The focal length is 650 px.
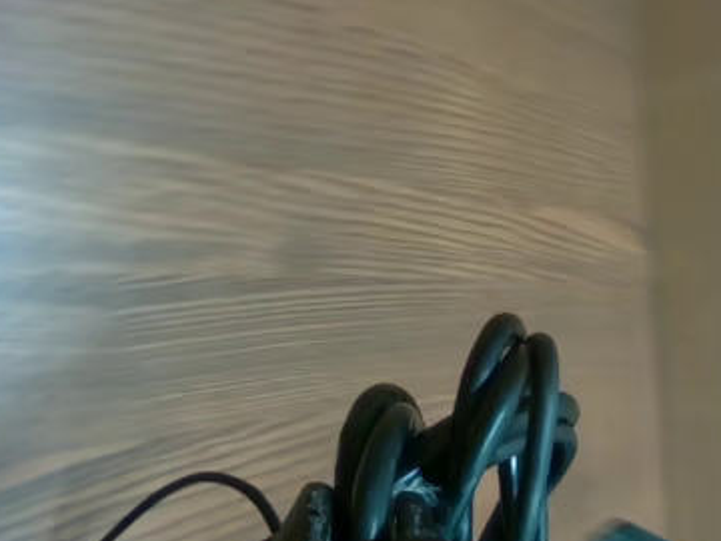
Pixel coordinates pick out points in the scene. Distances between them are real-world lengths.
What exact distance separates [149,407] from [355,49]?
0.965 feet

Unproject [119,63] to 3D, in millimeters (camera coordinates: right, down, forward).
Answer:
(-134, -115, 367)

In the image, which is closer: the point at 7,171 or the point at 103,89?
the point at 7,171

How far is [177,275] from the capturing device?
1.242 ft

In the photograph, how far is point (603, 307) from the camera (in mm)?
698

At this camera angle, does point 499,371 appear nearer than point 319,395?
Yes

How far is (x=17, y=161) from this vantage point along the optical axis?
32.8 cm

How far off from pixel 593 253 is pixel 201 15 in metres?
0.47

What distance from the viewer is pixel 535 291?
2.022 feet

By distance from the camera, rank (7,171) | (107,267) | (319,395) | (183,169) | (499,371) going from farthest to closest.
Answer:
(319,395) > (183,169) > (107,267) > (7,171) > (499,371)

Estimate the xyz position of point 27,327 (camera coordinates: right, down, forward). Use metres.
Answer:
(-0.164, 0.028, 0.323)

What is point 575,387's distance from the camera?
648 mm

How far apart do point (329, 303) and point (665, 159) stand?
1.720 feet

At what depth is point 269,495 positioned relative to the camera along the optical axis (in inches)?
15.90

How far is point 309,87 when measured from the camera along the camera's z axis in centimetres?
45.6

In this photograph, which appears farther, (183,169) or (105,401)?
(183,169)

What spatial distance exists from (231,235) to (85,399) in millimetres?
127

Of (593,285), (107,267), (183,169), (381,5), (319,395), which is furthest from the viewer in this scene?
(593,285)

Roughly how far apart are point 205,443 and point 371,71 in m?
0.29

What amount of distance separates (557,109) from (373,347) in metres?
0.36

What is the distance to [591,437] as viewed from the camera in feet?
2.16

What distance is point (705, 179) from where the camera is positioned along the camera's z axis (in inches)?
28.85

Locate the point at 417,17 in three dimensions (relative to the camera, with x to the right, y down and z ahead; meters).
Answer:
(0.047, -0.207, 0.538)
